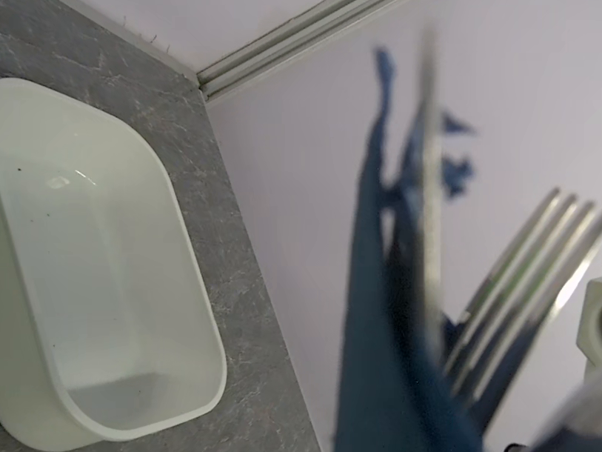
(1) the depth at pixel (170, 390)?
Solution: 0.454m.
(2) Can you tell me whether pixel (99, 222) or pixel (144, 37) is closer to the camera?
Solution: Pixel (99, 222).
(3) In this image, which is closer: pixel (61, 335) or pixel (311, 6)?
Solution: Pixel (61, 335).
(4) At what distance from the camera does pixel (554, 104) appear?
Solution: 0.648m.
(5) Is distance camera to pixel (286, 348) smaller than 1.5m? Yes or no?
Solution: Yes.
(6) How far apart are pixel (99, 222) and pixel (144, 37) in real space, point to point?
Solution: 0.325m.
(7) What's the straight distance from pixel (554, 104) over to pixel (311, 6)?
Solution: 0.378m.
